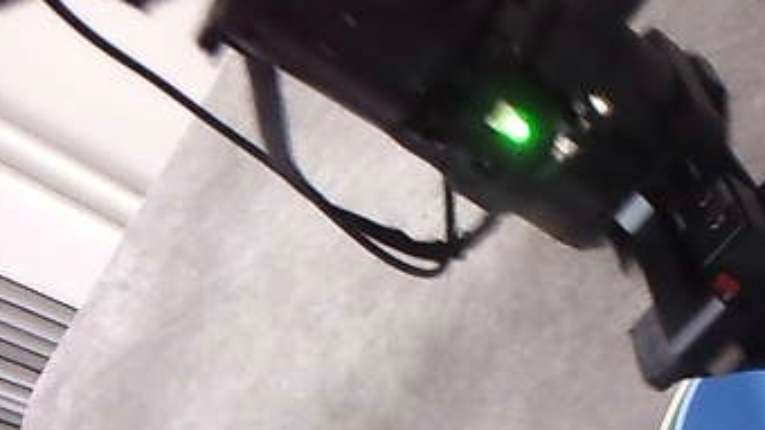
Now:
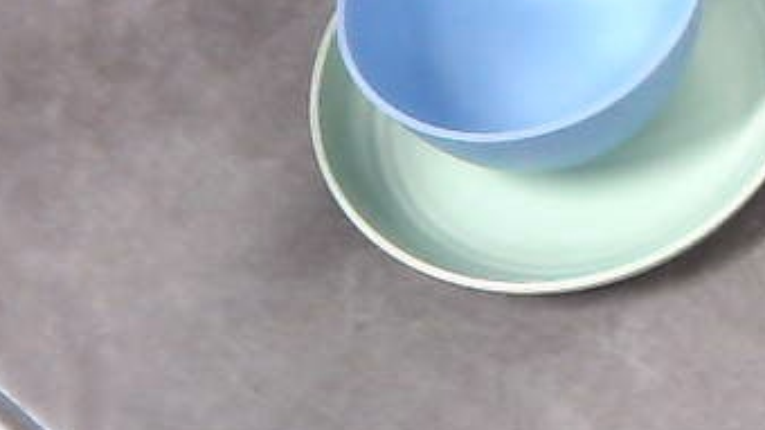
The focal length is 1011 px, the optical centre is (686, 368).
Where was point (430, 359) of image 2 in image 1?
out of view
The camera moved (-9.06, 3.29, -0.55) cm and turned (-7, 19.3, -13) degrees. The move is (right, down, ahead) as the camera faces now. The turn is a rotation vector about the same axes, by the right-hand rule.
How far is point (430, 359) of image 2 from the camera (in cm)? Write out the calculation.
Match in image 1: out of view, so can't triangulate
Depth ~ 37.8 cm
